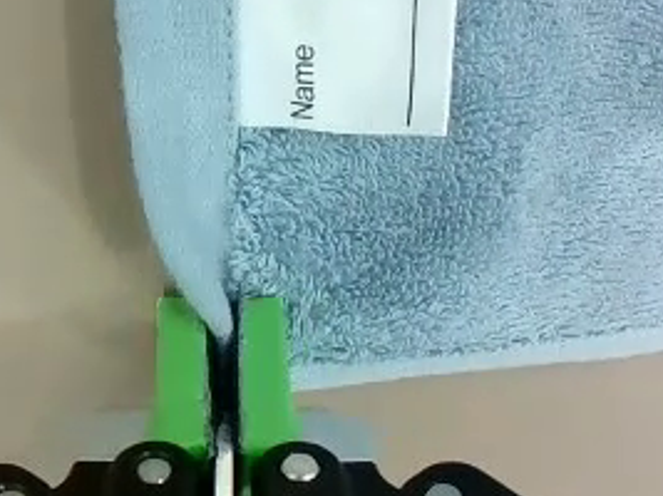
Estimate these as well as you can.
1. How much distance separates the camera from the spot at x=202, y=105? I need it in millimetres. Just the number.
136
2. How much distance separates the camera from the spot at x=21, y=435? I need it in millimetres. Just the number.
166
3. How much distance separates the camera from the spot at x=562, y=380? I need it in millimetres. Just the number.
184
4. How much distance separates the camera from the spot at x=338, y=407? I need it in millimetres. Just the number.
174
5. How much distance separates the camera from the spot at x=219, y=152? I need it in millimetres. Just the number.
140
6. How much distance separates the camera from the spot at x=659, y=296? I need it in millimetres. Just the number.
179
